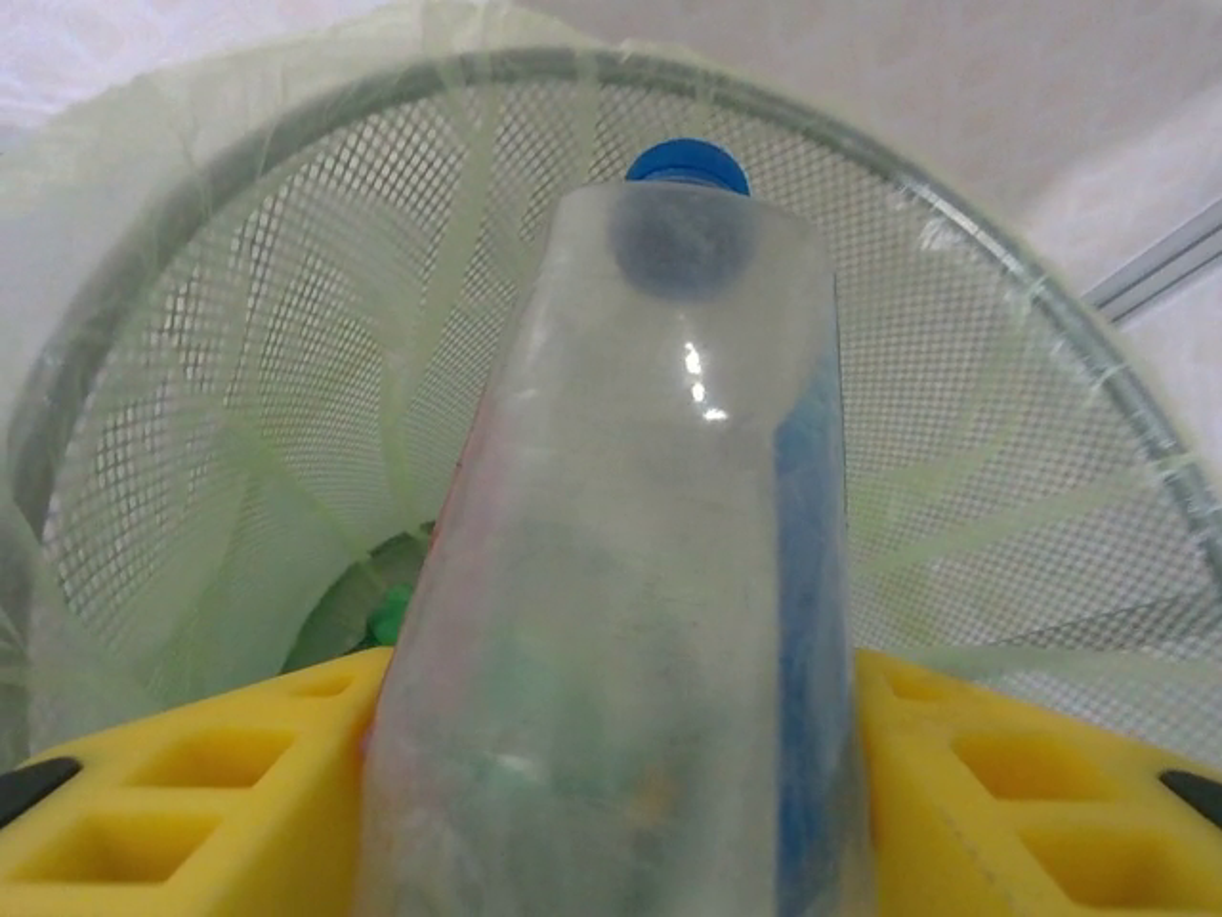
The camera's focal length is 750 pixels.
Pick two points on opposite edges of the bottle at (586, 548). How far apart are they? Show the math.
True size ≈ 4.7 cm
Opposite edges: (432, 548), (844, 548)
Apparent size = 844 - 432 = 412 px
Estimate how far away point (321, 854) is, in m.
0.066
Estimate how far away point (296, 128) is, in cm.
14.4
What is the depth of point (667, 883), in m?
0.065
